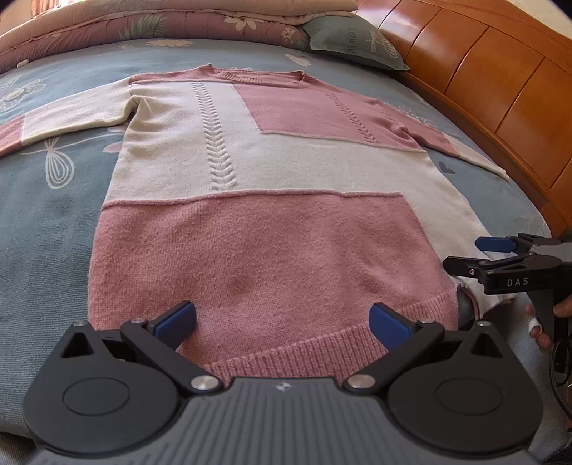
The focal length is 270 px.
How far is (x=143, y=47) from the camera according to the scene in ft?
1.702

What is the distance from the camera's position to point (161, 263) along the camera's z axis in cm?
16.1

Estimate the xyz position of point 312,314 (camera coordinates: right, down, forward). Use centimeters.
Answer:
(1.9, 4.7, 16.8)

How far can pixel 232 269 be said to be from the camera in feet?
0.567

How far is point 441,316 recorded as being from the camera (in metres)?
0.187

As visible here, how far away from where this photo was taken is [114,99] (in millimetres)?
281

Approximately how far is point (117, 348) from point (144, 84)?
0.408 m

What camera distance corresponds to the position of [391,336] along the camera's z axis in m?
0.115

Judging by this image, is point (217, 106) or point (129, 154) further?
point (217, 106)

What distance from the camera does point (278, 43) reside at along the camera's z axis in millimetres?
788

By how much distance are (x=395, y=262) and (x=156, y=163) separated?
234 mm

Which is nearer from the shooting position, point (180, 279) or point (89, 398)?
point (89, 398)

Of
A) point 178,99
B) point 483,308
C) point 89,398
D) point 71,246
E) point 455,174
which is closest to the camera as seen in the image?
point 89,398

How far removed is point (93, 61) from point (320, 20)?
32.27 inches

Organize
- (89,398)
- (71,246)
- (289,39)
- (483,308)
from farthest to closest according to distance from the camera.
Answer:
(289,39) > (483,308) > (71,246) > (89,398)

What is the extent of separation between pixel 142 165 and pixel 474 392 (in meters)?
0.266

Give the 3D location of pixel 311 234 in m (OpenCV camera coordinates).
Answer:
(0.022, -0.005, 0.209)

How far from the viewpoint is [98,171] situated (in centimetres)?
19.8

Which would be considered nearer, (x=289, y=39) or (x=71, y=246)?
(x=71, y=246)

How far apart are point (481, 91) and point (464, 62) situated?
5.58 inches

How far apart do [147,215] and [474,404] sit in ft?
0.679

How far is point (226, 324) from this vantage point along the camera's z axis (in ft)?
0.492

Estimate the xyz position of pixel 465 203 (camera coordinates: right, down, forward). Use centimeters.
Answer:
(26.7, -5.6, 32.2)
